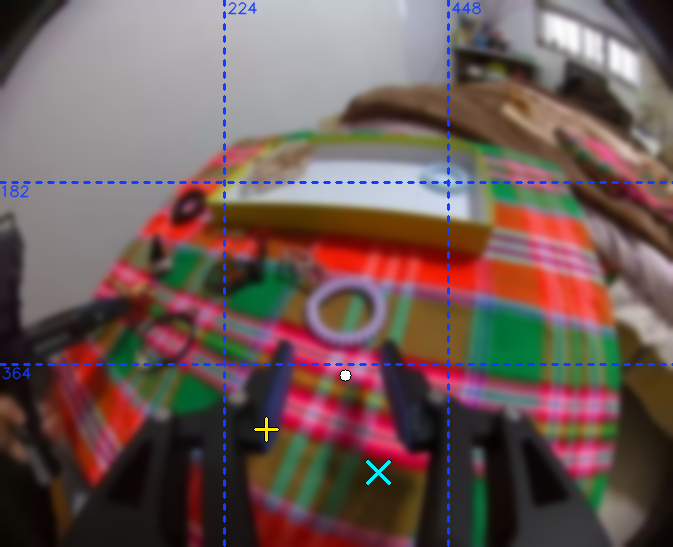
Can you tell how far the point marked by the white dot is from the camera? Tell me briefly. Close to 14.8 centimetres.
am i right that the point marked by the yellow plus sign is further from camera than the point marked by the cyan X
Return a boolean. False
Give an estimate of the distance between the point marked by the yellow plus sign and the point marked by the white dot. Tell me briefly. About 8.5 centimetres, straight-line.
